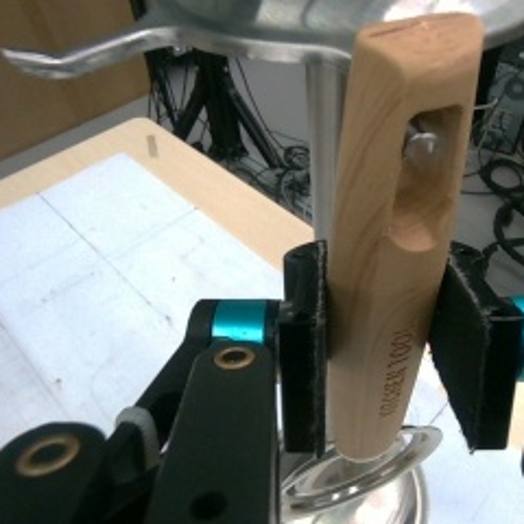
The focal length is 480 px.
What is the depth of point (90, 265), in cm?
56.7
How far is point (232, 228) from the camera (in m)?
0.618
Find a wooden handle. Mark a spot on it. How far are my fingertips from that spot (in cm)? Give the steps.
Where the fingertips would meet: at (366, 289), depth ≈ 11.2 cm
Wooden handle: at (415, 55), depth ≈ 6.6 cm
Ahead = object depth - fingertip depth = 6.6 - 11.2 = -4.6 cm
Right of the fingertips ≈ 0.3 cm
Down from the fingertips ≈ -3.5 cm
Distance = √(ahead² + right² + down²) = √((-4.6)² + 0.3² + (-3.5)²) = 5.8 cm
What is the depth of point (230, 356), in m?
0.071
